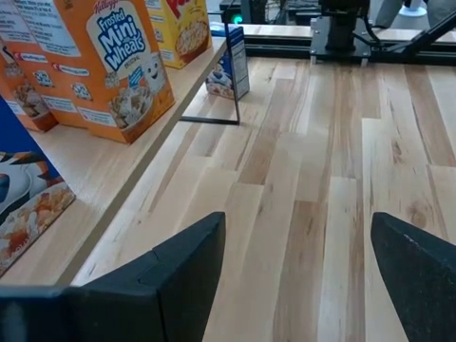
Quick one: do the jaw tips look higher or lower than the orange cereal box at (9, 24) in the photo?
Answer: lower
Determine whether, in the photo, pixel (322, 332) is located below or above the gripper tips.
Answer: below
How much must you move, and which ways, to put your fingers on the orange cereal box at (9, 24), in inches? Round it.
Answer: 8 left / 3 up / 6 forward
